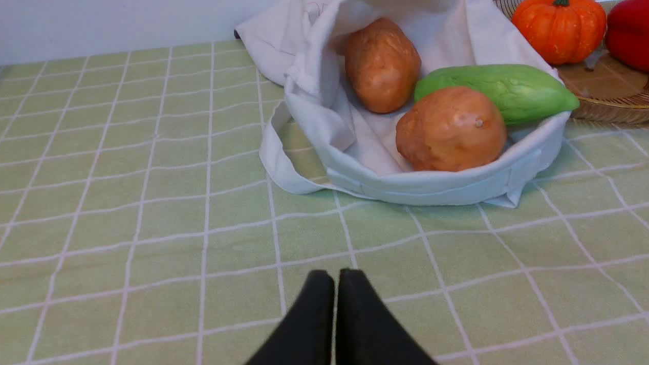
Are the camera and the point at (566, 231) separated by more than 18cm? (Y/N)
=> Y
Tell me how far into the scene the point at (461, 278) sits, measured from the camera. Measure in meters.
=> 0.281m
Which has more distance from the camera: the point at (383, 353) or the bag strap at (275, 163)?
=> the bag strap at (275, 163)
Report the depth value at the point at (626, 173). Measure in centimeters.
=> 34.1cm
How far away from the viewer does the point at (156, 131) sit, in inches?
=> 16.5in
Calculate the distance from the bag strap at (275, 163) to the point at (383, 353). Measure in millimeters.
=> 276mm
